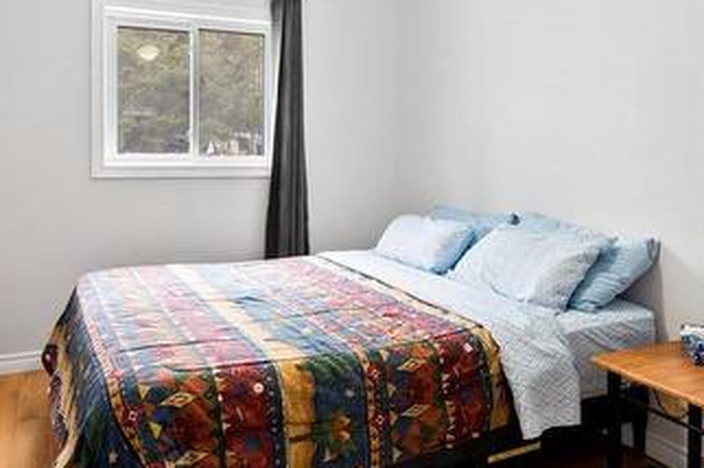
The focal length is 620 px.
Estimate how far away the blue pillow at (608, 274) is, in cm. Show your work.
Edge pixels: (576, 310), (649, 237)
True size ≈ 41.5 cm
Size in the image = √((649 - 576)² + (310 - 237)²) = 103 px
Depth = focal length × true size / size in the image = 620 × 41.5 / 103 = 249.8 cm
